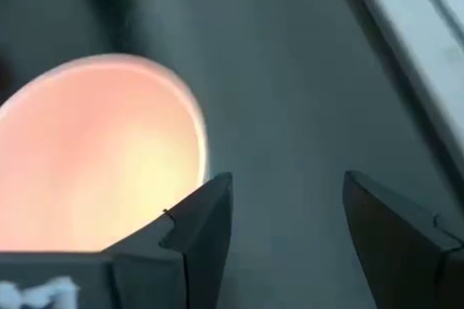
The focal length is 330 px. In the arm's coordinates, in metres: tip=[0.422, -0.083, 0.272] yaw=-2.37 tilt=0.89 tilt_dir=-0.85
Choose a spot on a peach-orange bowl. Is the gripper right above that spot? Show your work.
Peach-orange bowl: pixel (83, 157)
Where the gripper would land: (252, 277)
Gap right in the picture: about -0.146 m
Gap up in the picture: about 0.079 m
Picture right, in the arm's axes = (cos(yaw), sin(yaw)) = (cos(-2.37), sin(-2.37)) = (-0.717, -0.697)
Picture up, in the arm's axes = (-sin(yaw), cos(yaw)) = (0.697, -0.717)
Move = gap right * picture right + gap up * picture up = -0.146 * (-0.717, -0.697) + 0.079 * (0.697, -0.717) = (0.160, 0.045) m
New position = tip + move = (0.422, -0.083) + (0.160, 0.045) = (0.582, -0.038) m
Distance to move = sqrt(0.160^2 + 0.045^2) = 0.166 m
Lined up (within 0.02 m)? 0.166 >= 0.02, so no
